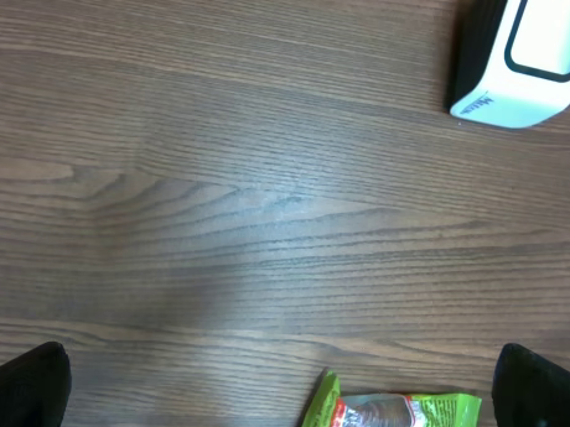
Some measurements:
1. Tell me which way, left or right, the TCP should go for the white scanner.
right
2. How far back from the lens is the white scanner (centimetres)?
31.5 centimeters.
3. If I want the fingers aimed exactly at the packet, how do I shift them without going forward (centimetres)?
Roughly 8.6 centimeters right and 24.7 centimeters down.
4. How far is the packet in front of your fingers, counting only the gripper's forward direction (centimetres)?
Something like 17.6 centimeters.
